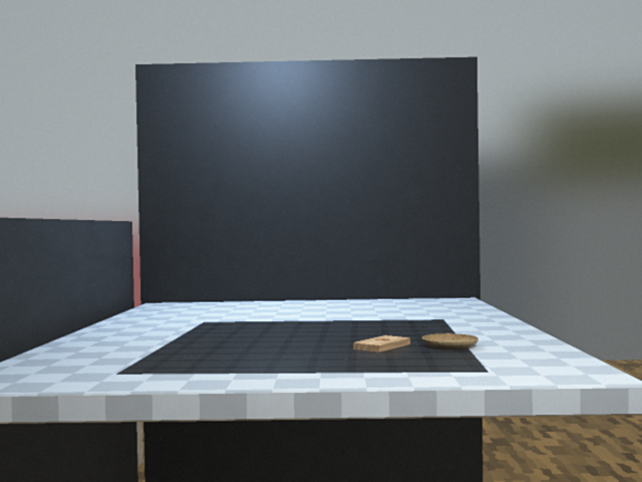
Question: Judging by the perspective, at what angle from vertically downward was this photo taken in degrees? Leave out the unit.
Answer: 89

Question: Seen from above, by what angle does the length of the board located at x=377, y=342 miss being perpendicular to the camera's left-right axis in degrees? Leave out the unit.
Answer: 40

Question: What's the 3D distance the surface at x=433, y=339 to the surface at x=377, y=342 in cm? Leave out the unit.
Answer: 9

